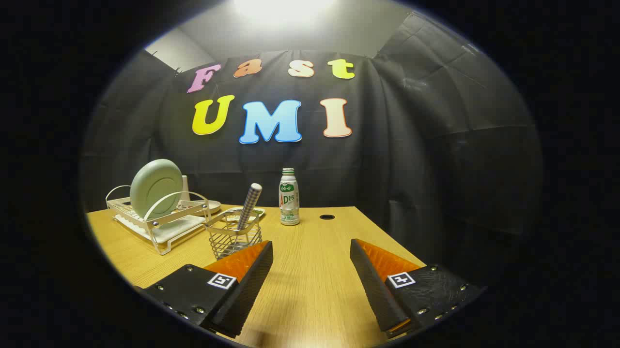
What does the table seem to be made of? The table seems to be made of light-coloured wood.
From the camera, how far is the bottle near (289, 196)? It's roughly 45.8 centimeters from the lens.
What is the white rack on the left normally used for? It is normally used for holding dishes while they dry.
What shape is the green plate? Round and flat
